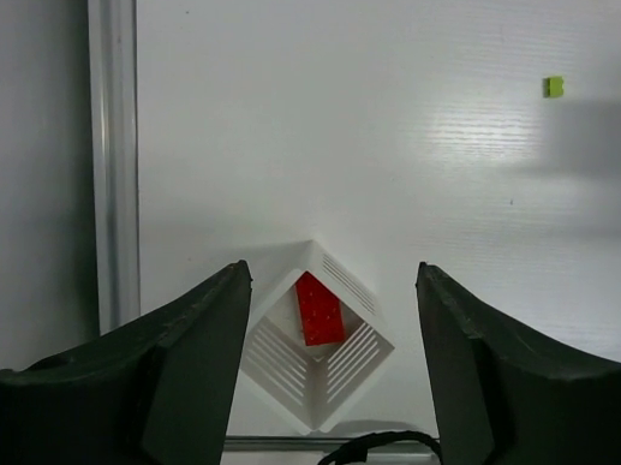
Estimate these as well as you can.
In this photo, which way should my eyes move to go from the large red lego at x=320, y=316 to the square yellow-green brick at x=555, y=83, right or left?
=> right
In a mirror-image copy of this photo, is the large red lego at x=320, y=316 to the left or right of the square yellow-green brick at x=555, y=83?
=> right
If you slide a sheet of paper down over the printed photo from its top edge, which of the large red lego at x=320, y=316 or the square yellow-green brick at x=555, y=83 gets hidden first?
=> the square yellow-green brick
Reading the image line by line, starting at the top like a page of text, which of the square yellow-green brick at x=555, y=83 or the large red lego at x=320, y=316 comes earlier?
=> the square yellow-green brick
